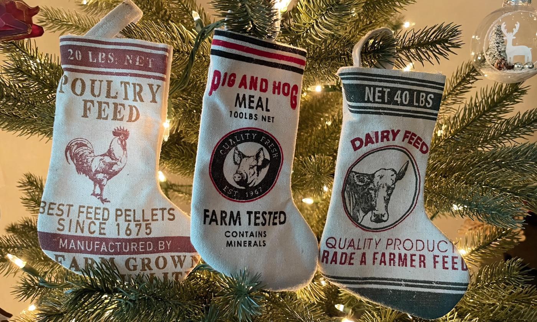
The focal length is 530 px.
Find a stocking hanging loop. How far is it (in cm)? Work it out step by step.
Position in the image: (367, 38)
Opposite edges: (356, 66), (390, 29)
Size in the image = √((390 - 356)² + (66 - 29)²) = 50 px
Real size ≈ 4.0 cm
Distance from the camera = focal length · real size / size in the image = 530 · 4.0 / 50 = 42.4 cm
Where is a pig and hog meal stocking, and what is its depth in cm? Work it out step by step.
Position in the image: (251, 163)
Opposite edges: (245, 36), (266, 288)
Size in the image = √((266 - 245)² + (288 - 36)²) = 253 px
Real size ≈ 19.6 cm
Distance from the camera = focal length · real size / size in the image = 530 · 19.6 / 253 = 41.1 cm
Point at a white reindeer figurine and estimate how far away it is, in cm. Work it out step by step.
Position in the image: (515, 48)
Opposite edges: (503, 22), (523, 63)
Size in the image = √((523 - 503)² + (63 - 22)²) = 46 px
Real size ≈ 3.7 cm
Distance from the camera = focal length · real size / size in the image = 530 · 3.7 / 46 = 42.6 cm
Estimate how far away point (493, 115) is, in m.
0.482
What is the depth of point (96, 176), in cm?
42.0
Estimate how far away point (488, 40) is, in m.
0.443
